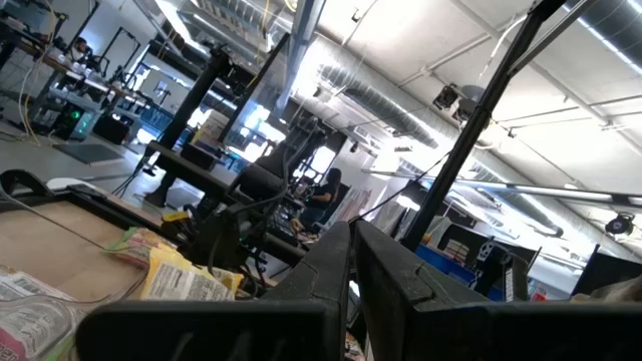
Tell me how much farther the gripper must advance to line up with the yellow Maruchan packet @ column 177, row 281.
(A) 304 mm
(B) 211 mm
(B)

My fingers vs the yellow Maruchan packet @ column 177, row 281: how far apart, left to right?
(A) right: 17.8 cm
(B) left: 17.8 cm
(B)

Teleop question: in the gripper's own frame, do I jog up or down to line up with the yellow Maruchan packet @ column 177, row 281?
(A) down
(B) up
(A)

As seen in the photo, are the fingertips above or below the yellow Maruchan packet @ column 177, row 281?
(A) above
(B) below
(A)

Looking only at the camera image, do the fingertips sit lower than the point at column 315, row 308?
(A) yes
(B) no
(B)

